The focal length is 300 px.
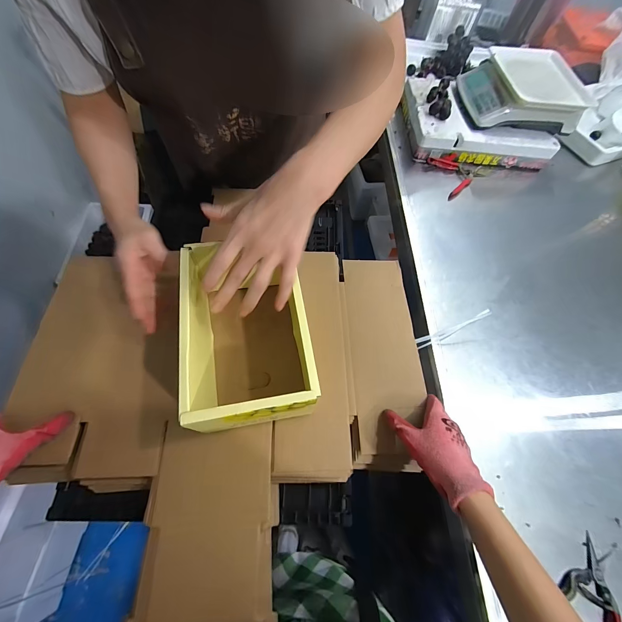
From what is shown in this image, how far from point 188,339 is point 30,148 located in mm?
1356

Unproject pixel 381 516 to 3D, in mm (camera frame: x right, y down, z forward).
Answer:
(239, 696, 998)

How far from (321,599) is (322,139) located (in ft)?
2.168

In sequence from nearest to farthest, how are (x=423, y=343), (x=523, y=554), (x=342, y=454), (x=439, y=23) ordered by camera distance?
(x=523, y=554)
(x=342, y=454)
(x=423, y=343)
(x=439, y=23)

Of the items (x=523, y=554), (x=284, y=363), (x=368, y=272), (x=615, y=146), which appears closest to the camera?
(x=523, y=554)

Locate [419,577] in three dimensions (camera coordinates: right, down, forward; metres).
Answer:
(0.332, 0.817, 0.903)

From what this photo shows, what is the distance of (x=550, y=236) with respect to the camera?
31.65 inches

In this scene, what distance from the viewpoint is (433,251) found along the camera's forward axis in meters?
0.702

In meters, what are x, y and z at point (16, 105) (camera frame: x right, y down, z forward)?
(-1.021, -0.713, 1.025)

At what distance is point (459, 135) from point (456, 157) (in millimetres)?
55

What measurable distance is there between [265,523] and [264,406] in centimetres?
16.2

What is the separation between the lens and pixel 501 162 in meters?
0.863

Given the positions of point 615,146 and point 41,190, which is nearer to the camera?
point 615,146

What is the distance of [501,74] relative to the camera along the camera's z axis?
81.2 cm

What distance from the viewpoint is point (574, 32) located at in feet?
3.546

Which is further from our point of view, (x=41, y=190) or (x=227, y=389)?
(x=41, y=190)

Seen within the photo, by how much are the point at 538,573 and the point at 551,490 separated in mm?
331

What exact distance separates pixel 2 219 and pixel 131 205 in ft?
3.264

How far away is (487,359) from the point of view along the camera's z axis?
597mm

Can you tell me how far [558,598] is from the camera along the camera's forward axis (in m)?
0.253

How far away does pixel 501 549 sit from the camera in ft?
0.886

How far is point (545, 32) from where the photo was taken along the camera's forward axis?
1.142 m

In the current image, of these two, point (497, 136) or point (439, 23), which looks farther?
point (439, 23)
